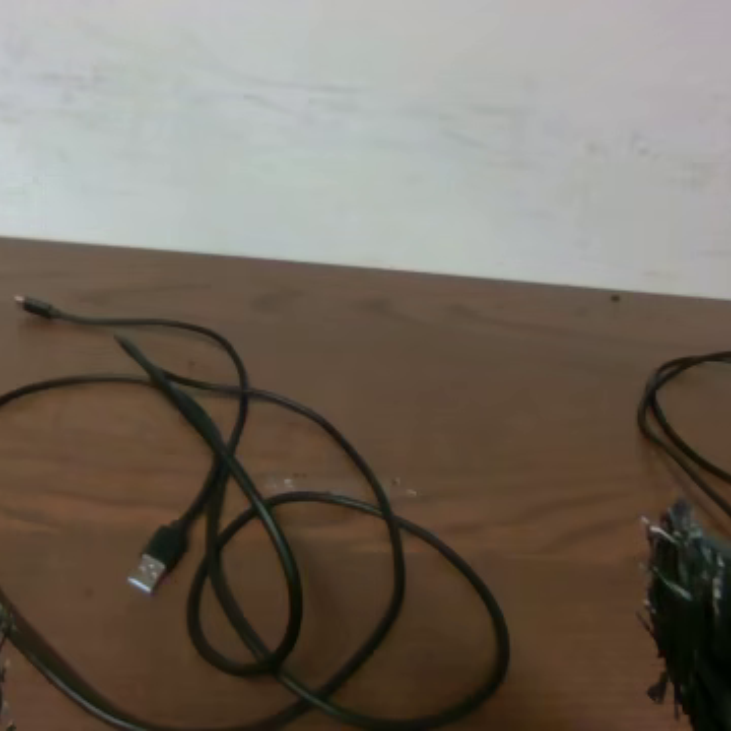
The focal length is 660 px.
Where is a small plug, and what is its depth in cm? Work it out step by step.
Location: (167, 547)
Edge pixels: (139, 588), (180, 527)
Size in pixels = sqrt((180 - 139)^2 + (588 - 527)^2) = 73 px
True size ≈ 3.2 cm
Distance from the camera = focal length * true size / size in pixels = 660 * 3.2 / 73 = 28.9 cm
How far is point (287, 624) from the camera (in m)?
0.28
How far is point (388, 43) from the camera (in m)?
0.52
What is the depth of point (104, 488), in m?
0.34
